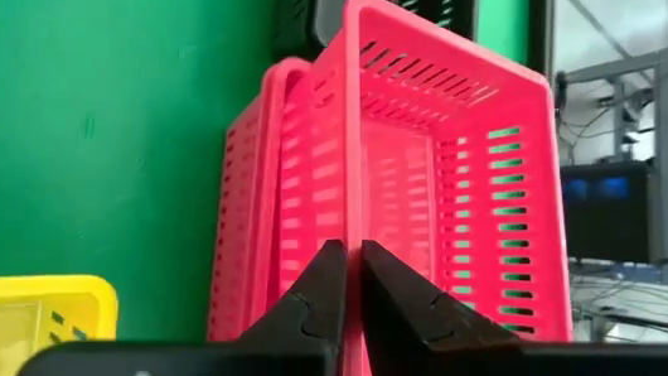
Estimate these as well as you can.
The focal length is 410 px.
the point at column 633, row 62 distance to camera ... 213.8 cm
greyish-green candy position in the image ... No greyish-green candy in this image
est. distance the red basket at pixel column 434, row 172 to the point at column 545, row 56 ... 26.8 cm
